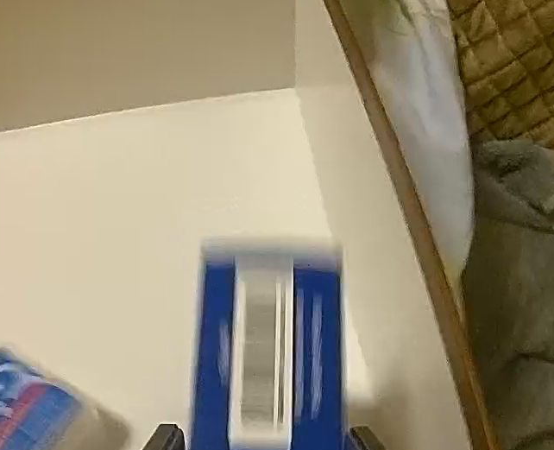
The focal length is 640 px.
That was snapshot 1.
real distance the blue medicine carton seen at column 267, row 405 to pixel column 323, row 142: 220 millimetres.
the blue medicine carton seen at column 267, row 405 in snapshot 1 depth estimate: 119 millimetres.
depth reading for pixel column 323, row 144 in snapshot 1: 318 millimetres.
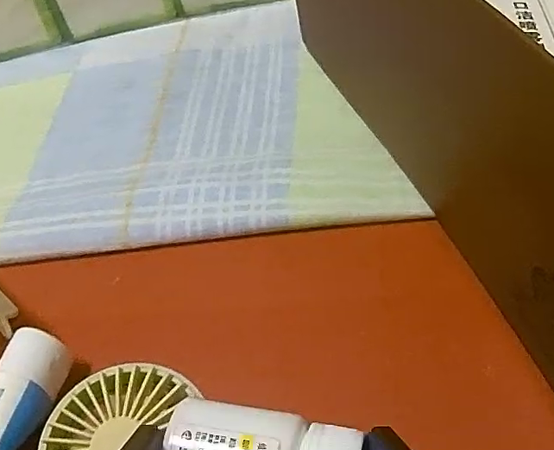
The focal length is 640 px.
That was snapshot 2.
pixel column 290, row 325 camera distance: 251 millimetres.
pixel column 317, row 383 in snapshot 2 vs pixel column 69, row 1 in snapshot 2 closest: Pixel column 317, row 383 in snapshot 2.
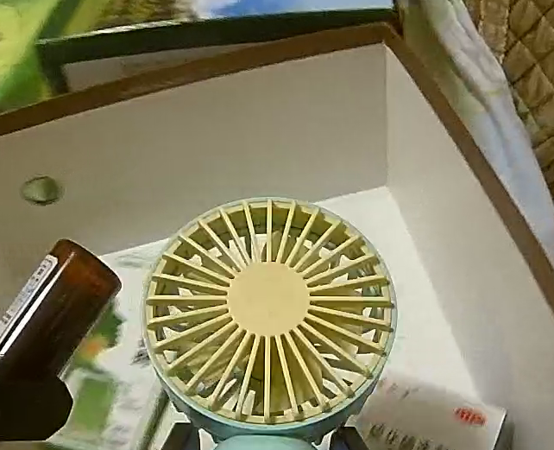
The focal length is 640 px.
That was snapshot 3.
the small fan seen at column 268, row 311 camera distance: 138 millimetres.
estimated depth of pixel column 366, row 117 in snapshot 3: 349 millimetres.
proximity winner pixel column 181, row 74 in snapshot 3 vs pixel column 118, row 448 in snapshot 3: Pixel column 118, row 448 in snapshot 3.
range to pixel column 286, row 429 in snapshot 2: 130 millimetres.
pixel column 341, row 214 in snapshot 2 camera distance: 279 millimetres.
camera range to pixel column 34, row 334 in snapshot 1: 290 millimetres.
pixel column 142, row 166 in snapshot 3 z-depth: 341 millimetres.
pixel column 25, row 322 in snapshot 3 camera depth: 173 millimetres.
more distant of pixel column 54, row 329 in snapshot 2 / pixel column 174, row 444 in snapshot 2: Pixel column 54, row 329 in snapshot 2.
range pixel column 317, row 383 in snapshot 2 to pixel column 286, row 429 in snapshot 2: 105 millimetres.
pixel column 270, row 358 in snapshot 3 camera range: 132 millimetres.
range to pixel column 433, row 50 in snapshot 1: 408 millimetres.
